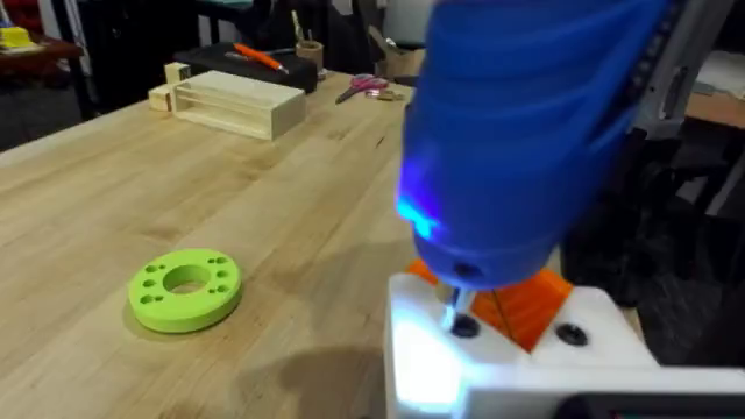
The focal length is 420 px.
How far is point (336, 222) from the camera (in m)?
0.488
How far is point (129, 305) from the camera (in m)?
0.355
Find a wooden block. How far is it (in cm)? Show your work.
Pixel: (239, 104)
Opposite edges: (169, 90), (303, 119)
Size in pixels = sqrt((303 - 169)^2 + (119 - 90)^2) = 137 px
Actual size: about 21.8 cm
Depth = focal length * actual size / size in pixels = 420 * 21.8 / 137 = 66.8 cm
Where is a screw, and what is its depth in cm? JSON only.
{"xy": [462, 328], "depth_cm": 11.7}
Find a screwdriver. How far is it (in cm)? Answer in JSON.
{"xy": [511, 139], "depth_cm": 7.5}
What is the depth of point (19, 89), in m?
2.984
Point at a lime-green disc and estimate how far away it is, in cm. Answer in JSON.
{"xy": [184, 289], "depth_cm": 37.2}
